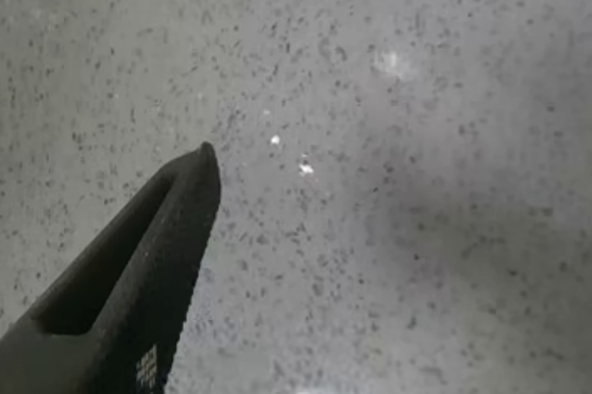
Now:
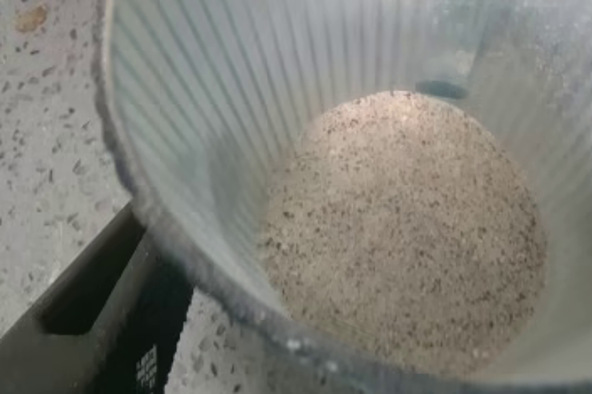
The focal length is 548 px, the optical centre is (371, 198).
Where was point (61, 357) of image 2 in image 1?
on the gripper
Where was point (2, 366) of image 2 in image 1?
on the gripper
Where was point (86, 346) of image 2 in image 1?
on the gripper
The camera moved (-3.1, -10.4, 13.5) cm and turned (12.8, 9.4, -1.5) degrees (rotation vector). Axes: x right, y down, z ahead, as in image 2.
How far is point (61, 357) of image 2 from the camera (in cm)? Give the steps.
Same point in image 1: it moves with the camera, so can't triangulate
Depth ≈ 7.1 cm
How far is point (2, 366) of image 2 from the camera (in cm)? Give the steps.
Same point in image 1: it moves with the camera, so can't triangulate
Depth ≈ 7.0 cm
